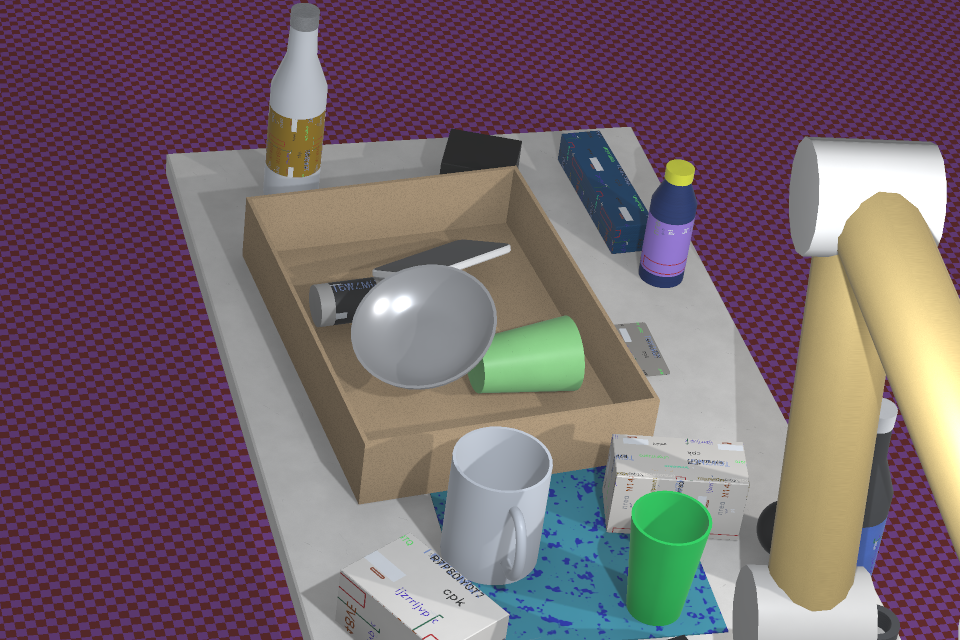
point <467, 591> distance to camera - 241 cm.
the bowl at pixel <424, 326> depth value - 271 cm.
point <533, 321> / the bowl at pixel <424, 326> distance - 16 cm.
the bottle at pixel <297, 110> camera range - 287 cm.
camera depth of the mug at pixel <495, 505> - 246 cm.
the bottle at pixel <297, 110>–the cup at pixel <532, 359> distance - 40 cm.
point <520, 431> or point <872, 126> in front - Point <520, 431>.
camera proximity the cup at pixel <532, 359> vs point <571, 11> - The cup at pixel <532, 359>.
